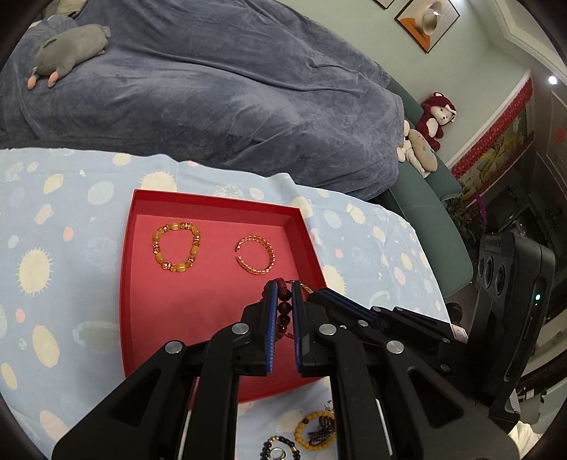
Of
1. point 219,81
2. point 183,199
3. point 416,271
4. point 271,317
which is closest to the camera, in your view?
point 271,317

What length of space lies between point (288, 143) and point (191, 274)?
28.04 inches

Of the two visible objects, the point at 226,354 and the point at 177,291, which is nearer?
the point at 226,354

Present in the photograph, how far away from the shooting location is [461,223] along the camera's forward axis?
1783 mm

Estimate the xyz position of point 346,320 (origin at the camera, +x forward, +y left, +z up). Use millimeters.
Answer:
(129, -40, -59)

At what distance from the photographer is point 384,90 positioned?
1.132m

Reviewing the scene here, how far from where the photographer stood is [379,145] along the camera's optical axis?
109.1 centimetres

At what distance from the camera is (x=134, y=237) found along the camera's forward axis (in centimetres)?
22.7

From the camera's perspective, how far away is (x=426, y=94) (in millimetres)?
1508

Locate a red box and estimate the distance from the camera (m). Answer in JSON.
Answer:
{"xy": [216, 201], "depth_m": 0.275}

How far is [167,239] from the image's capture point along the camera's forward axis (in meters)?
0.252

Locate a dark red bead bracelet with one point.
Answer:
[284,311]

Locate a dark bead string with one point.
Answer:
(280, 449)

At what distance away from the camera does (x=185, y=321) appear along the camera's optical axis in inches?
8.24

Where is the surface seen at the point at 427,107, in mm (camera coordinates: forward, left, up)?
(1542, -1414, 1210)

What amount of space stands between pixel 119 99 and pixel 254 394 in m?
0.845

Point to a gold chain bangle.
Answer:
(256, 255)

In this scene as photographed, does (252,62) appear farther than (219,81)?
Yes

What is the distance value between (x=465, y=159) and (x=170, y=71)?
2.552m

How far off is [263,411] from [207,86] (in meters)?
0.904

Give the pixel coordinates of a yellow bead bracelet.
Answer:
[176,247]

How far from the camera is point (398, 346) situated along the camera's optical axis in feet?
0.198
